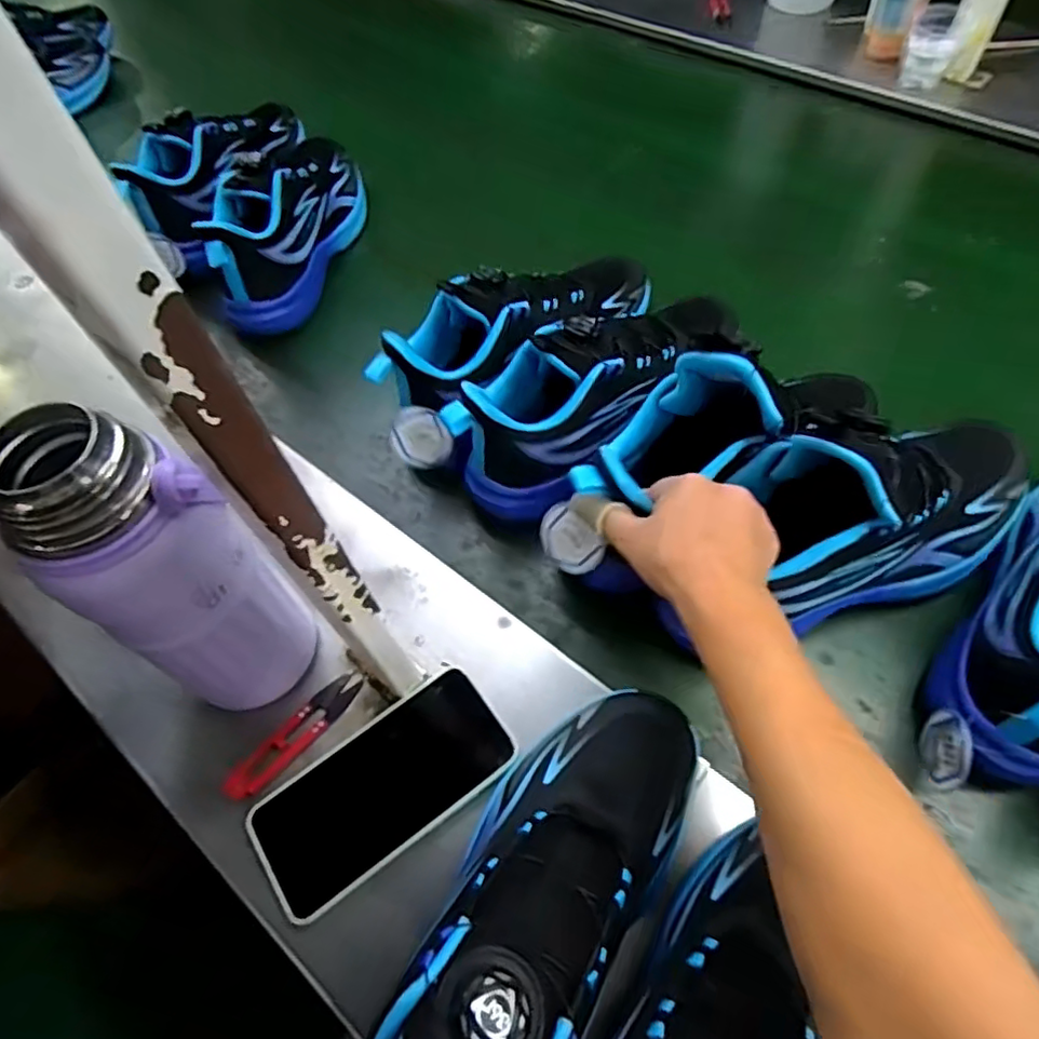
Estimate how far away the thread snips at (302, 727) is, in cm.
43.3
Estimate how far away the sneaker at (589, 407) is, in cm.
52.2
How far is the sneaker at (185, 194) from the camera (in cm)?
71.5
